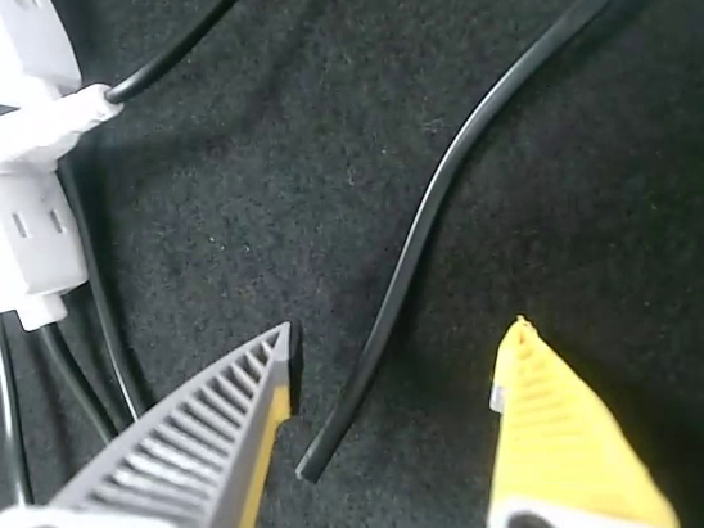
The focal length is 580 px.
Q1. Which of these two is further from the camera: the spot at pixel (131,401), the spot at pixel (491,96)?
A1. The spot at pixel (131,401)

